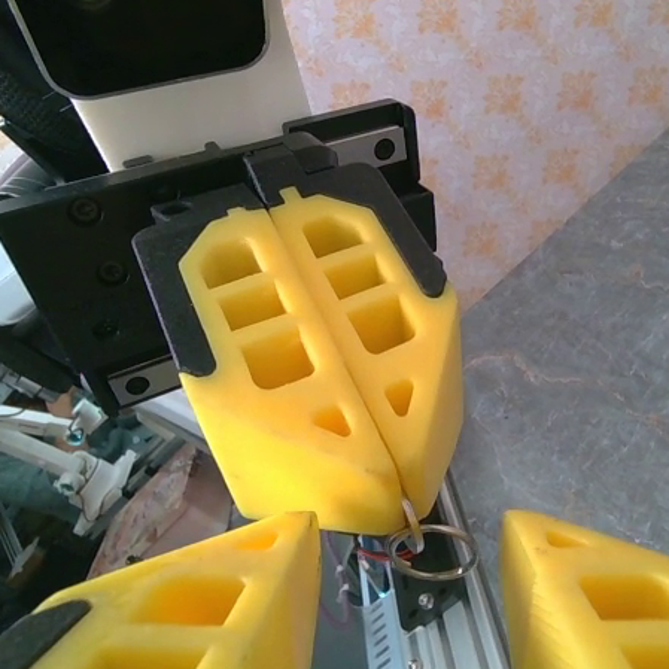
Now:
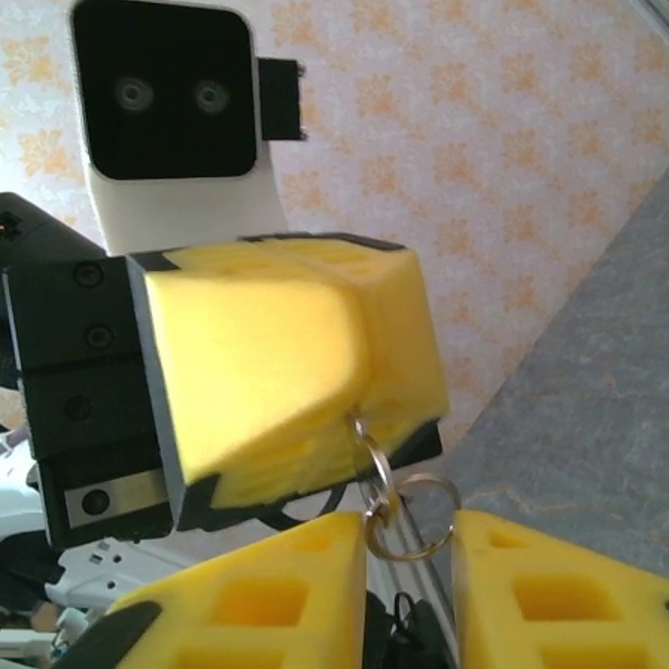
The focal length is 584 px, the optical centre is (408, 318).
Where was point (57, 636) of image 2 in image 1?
[73, 423]
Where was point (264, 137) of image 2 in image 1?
moved
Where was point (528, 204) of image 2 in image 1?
[590, 71]
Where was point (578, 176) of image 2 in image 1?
[651, 47]
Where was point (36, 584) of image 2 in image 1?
[71, 373]
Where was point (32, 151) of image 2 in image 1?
out of view
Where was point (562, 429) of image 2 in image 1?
[580, 309]
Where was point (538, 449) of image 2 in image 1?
[552, 324]
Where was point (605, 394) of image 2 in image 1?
[631, 281]
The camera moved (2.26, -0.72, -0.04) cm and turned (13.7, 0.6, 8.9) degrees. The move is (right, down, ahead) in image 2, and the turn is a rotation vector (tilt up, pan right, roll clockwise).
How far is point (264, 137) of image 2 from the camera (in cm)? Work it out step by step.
In image 1: it moved, so can't triangulate
Estimated depth ≈ 15.7 cm
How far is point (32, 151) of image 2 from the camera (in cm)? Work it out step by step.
In image 1: out of view, so can't triangulate
Estimated depth ≈ 63.8 cm
